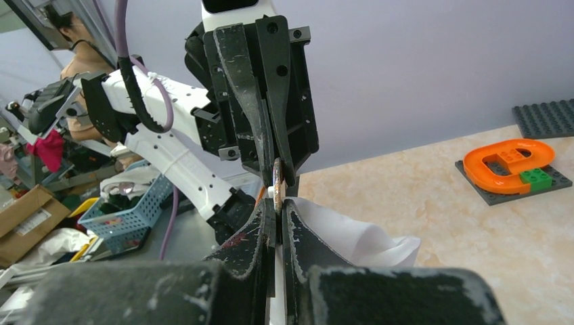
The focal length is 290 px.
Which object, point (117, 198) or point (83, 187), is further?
point (83, 187)

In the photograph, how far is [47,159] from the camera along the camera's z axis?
7.961 feet

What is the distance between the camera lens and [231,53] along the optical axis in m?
0.20

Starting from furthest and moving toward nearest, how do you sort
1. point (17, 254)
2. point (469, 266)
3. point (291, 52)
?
1. point (17, 254)
2. point (469, 266)
3. point (291, 52)

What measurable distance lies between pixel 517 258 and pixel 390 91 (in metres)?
0.43

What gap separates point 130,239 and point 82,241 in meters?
0.64

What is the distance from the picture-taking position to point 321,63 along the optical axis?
2.218ft

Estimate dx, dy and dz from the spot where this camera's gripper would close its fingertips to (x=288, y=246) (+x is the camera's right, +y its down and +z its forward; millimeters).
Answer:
(4, 4, -61)

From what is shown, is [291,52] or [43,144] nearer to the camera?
[291,52]

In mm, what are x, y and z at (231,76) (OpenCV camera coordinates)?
(-37, -58, 191)

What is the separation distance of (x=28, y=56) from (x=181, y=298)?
12.494 ft

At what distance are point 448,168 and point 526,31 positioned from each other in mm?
322

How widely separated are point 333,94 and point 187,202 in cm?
49.5

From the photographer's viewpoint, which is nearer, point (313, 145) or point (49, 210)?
point (313, 145)

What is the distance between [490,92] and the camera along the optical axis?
673 millimetres

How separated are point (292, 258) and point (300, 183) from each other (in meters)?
0.67

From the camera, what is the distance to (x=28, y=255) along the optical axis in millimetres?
1151

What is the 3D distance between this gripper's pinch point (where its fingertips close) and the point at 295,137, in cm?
8.1

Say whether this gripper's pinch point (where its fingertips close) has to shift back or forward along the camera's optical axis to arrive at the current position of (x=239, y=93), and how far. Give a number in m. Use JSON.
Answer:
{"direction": "forward", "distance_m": 0.035}

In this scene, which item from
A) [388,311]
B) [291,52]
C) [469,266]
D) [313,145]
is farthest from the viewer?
[469,266]

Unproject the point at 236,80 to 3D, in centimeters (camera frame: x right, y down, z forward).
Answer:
(-3.3, -5.4, 18.9)

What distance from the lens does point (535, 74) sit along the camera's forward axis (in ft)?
2.11

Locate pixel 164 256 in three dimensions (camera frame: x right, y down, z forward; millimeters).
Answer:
(-292, 219, 694)

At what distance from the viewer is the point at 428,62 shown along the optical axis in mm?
651

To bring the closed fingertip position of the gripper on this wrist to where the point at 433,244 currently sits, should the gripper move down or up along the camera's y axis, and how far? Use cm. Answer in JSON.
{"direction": "down", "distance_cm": 11.3}

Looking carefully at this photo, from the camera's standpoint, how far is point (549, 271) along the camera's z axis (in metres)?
0.39

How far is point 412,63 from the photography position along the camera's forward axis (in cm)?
65.5
